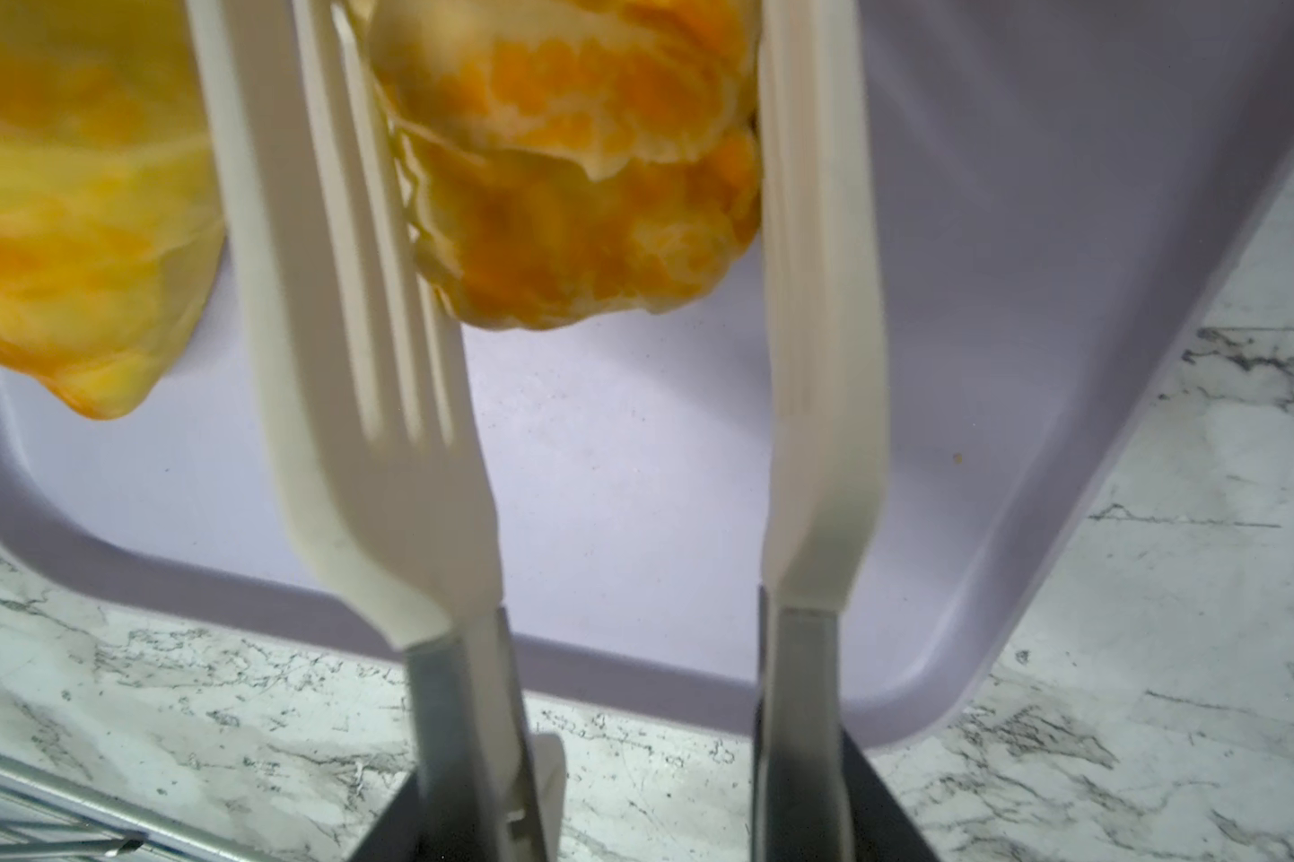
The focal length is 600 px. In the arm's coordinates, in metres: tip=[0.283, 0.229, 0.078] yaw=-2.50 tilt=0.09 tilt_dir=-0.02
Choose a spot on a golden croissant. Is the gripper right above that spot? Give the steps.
Golden croissant: at (13, 167)
Where the gripper would land: (661, 494)
Offset right in the picture ≈ -0.093 m
Offset up in the picture ≈ 0.076 m
Picture right, in the arm's axes = (cos(yaw), sin(yaw)) = (cos(-2.50), sin(-2.50)) = (-0.801, -0.598)
Picture up, in the arm's axes = (-sin(yaw), cos(yaw)) = (0.598, -0.801)
Move = offset right × picture right + offset up × picture up = -0.093 × (-0.801, -0.598) + 0.076 × (0.598, -0.801) = (0.120, -0.005) m
Goal = tip + move = (0.283, 0.229) + (0.120, -0.005) = (0.403, 0.224) m
Distance to move = √(0.120² + (-0.005)²) = 0.120 m
Lined up (within 0.02 m)? 0.120 ≥ 0.02, so no
